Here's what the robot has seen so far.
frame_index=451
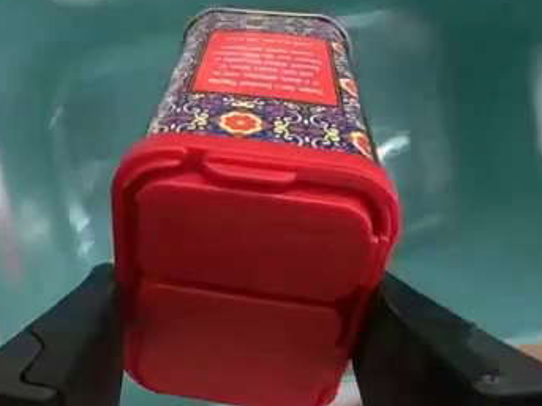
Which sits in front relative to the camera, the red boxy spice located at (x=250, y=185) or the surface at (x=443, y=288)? the red boxy spice located at (x=250, y=185)
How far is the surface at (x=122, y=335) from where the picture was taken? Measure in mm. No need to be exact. 98 mm
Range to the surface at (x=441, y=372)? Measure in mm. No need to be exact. 73 mm
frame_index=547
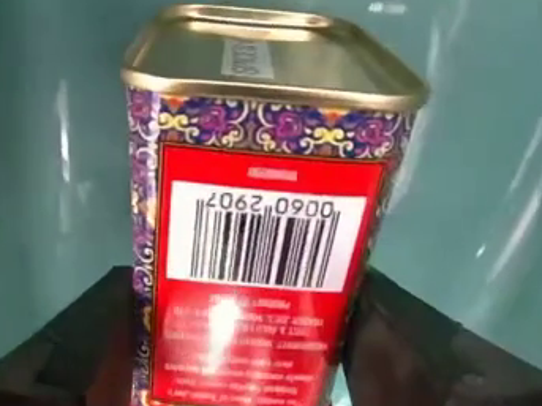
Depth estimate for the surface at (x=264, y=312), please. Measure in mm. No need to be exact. 90 mm
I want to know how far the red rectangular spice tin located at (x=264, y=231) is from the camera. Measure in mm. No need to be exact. 83 mm
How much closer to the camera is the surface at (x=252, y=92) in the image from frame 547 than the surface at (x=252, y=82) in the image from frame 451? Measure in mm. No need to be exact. 24 mm
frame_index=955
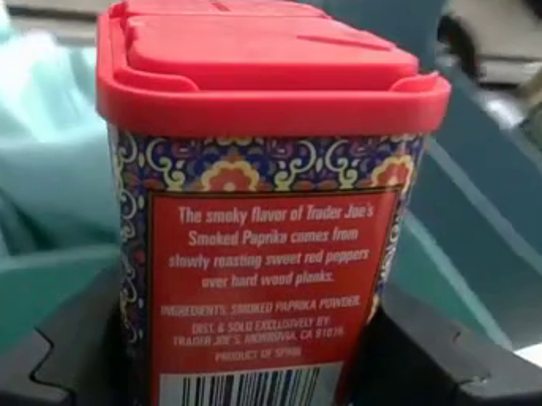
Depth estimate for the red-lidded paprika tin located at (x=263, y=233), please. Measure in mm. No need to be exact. 70 mm
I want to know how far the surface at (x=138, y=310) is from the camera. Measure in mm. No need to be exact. 70 mm
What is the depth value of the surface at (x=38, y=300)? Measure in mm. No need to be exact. 170 mm
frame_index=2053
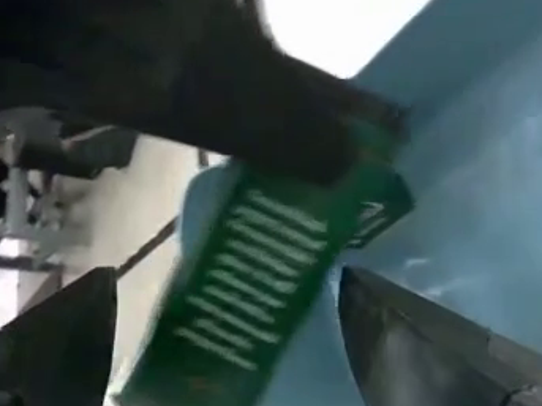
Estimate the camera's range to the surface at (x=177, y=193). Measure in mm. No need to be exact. 2424 mm
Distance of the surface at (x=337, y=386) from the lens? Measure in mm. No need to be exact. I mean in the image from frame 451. 101 mm
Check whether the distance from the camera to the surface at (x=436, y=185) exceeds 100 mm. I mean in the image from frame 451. yes
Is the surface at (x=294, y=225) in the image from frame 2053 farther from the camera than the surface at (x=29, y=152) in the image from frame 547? no
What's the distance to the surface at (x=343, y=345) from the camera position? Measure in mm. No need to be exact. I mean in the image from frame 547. 95 mm
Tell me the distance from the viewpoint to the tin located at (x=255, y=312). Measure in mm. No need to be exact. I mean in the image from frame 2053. 102 mm
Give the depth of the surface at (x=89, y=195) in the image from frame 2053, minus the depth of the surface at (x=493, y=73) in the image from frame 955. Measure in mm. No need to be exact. 2762 mm
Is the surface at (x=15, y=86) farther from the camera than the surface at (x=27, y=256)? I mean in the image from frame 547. no
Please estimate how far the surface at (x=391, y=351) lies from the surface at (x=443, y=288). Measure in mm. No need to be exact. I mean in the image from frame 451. 205 mm
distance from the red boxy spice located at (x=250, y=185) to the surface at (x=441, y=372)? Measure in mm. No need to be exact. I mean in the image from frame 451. 36 mm
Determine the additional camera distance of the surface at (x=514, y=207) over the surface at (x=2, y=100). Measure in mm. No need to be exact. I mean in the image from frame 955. 191 mm
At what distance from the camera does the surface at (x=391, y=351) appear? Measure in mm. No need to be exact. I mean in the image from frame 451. 86 mm
